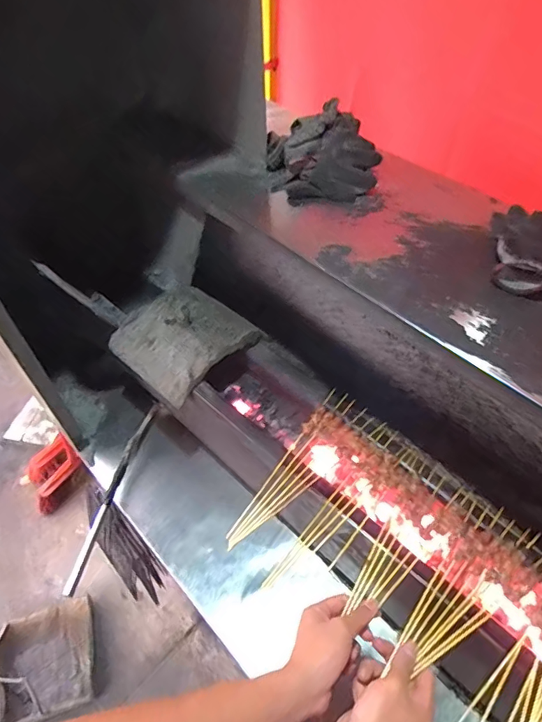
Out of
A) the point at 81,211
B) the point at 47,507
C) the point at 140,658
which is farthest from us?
the point at 47,507

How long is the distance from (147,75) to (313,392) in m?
0.673

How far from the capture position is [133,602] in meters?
1.423

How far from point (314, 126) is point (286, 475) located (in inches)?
21.84

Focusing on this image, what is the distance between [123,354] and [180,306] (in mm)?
134

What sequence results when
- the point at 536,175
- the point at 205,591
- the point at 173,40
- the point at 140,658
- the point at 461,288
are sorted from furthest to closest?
the point at 140,658 > the point at 536,175 > the point at 173,40 > the point at 205,591 > the point at 461,288

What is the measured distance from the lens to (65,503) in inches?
62.88

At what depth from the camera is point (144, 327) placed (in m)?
0.858

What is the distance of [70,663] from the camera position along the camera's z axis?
1305 millimetres

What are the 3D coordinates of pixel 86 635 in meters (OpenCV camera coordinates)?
(-0.535, 0.794, 1.373)

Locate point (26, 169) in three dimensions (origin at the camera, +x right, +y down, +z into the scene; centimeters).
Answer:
(-40.3, -31.7, 78.3)

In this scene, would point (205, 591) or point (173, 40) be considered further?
point (173, 40)

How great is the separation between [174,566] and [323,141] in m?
0.753

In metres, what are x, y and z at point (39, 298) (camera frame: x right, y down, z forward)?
(-0.426, -0.115, 0.872)

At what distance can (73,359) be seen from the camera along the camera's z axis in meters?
1.014

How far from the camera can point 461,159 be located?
3.561 feet

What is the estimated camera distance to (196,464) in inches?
36.97

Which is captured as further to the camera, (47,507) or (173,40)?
(47,507)

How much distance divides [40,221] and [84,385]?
1.149 ft

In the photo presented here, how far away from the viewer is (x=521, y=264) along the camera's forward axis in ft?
2.022

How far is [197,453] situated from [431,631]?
535 millimetres

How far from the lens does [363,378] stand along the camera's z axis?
944mm

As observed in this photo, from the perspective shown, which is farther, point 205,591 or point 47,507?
point 47,507
